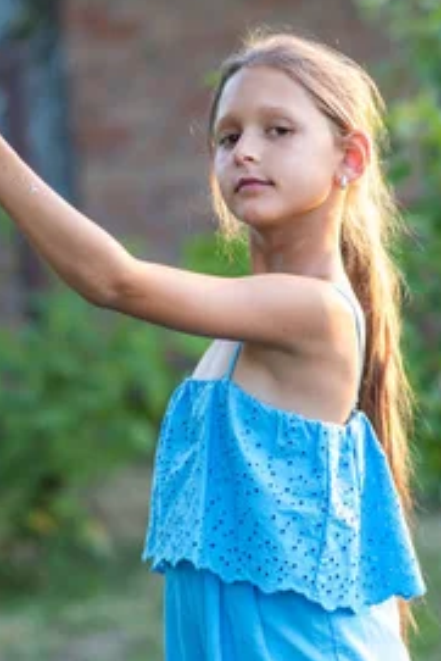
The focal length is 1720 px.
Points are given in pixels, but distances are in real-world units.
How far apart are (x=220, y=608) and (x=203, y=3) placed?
22.5 ft

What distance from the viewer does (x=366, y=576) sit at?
89.0 inches

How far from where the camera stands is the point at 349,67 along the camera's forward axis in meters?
2.40

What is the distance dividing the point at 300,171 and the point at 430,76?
2145 millimetres

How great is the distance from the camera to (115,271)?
1.92m

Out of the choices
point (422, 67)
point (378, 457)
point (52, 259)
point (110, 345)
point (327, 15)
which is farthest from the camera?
point (327, 15)

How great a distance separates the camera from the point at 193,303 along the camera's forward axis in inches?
78.8

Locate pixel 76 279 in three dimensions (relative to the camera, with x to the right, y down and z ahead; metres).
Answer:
(-0.16, -0.06, 1.93)

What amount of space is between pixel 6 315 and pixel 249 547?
663 cm

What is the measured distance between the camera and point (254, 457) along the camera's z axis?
7.18ft

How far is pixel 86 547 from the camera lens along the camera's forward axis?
22.2ft

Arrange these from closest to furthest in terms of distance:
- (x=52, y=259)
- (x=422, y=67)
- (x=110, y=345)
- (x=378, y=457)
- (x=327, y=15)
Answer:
1. (x=52, y=259)
2. (x=378, y=457)
3. (x=422, y=67)
4. (x=110, y=345)
5. (x=327, y=15)

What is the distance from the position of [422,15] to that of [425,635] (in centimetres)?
202

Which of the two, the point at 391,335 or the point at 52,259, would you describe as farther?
the point at 391,335

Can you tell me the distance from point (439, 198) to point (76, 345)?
2.57 m

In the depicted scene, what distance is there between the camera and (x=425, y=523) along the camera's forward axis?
7.28 meters

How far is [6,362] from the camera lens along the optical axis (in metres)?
6.37

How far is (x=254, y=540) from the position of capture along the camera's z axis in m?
2.17

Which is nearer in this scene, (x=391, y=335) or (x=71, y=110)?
(x=391, y=335)

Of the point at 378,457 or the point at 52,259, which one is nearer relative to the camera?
the point at 52,259

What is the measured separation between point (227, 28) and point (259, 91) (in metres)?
6.63

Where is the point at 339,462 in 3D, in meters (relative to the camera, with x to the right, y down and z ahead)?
(0.15, 0.17, 2.23)

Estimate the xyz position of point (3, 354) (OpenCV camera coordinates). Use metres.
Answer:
(-0.80, 0.09, 6.36)
